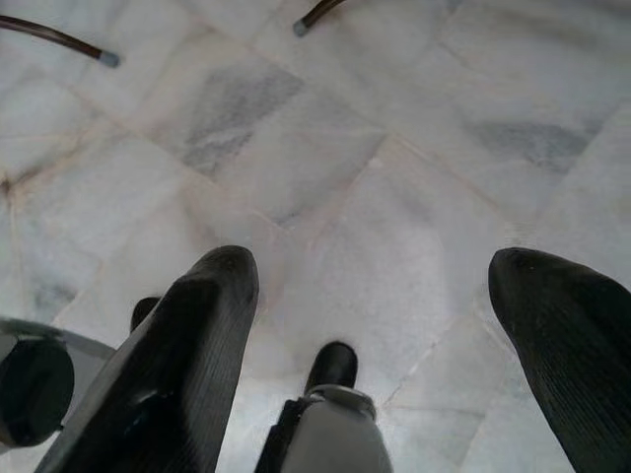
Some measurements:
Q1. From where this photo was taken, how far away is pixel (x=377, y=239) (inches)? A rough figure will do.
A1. 26 in.

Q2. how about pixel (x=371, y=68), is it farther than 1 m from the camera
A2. No.

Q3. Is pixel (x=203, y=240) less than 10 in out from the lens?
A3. No.

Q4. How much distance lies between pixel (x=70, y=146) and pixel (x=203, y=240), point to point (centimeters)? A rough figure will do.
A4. 33 cm.

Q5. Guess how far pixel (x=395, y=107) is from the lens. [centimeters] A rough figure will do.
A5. 71 cm.

